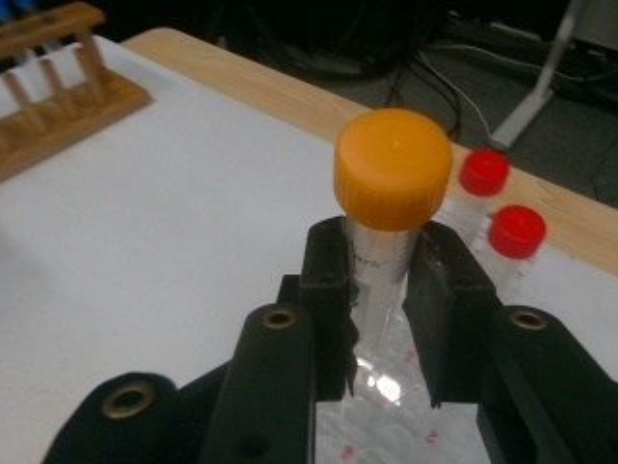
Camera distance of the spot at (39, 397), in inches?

10.0 in.

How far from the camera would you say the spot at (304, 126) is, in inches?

17.7 in.

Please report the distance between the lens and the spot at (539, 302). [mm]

277 mm.

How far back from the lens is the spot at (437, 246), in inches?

3.3 in.

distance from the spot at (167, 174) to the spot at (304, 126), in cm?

15.3 cm.

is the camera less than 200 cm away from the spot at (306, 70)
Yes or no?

Yes.

